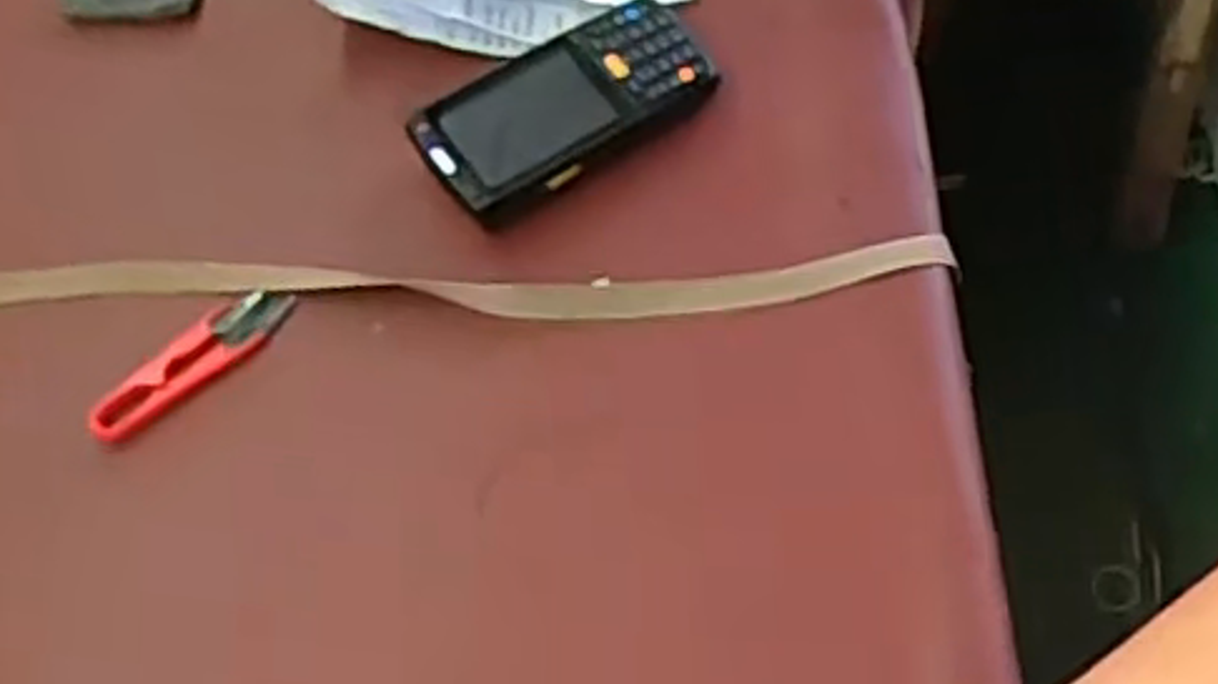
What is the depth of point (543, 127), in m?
0.716
